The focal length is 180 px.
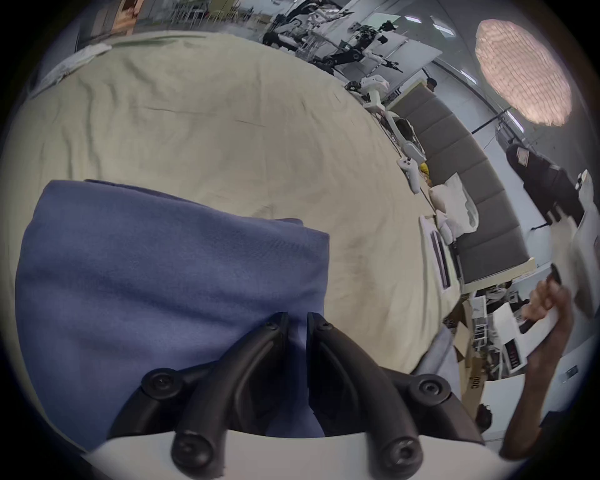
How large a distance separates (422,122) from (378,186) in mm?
863

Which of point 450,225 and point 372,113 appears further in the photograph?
point 372,113

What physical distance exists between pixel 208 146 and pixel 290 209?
10.1 centimetres

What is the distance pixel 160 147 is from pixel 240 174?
0.08 meters

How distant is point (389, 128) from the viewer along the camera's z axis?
23.83 inches

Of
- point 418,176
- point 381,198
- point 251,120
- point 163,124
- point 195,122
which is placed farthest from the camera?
point 418,176

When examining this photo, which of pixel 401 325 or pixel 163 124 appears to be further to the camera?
pixel 401 325

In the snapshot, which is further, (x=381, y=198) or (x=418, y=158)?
(x=418, y=158)

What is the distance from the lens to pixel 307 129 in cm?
24.0

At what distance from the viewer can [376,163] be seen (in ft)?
1.12

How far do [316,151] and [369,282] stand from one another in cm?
18.6

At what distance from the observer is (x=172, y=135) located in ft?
0.39

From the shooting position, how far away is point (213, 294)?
0.10 m

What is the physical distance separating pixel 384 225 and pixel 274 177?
0.602 feet

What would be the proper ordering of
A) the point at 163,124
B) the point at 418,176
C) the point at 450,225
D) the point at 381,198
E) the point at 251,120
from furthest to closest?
the point at 450,225 → the point at 418,176 → the point at 381,198 → the point at 251,120 → the point at 163,124

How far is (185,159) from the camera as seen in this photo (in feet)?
0.40

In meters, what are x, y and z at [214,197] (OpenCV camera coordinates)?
(-0.068, -0.034, 0.127)

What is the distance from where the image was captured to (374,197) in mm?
269

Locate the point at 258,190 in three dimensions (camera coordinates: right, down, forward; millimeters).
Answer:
(-38, -45, 152)

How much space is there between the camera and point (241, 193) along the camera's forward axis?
142 mm

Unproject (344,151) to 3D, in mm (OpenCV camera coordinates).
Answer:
(75, -153, 275)

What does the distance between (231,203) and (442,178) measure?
0.94 meters

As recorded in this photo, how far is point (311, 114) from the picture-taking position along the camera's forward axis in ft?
0.89
